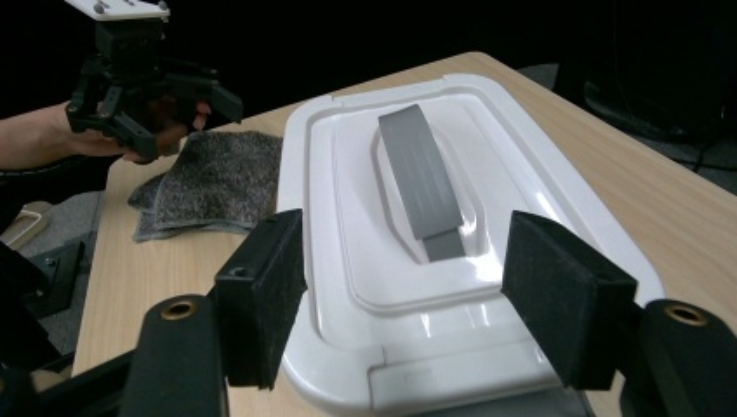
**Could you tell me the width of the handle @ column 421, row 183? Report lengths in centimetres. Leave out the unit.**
2.4

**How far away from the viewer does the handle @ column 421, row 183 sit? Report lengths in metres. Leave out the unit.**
0.184

